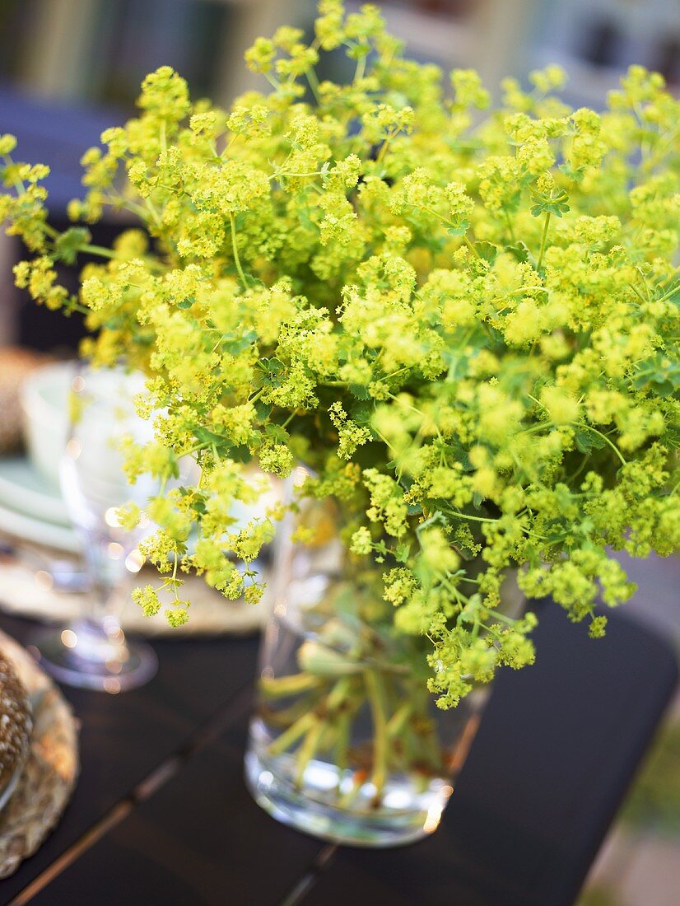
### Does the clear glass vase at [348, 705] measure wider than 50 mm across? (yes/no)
Yes

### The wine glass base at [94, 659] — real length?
Estimated 70 mm.

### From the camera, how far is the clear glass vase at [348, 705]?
Its depth is about 777 mm.

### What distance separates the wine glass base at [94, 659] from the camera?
868 mm, roughly.

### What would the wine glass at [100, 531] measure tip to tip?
Somewhere around 177 mm.

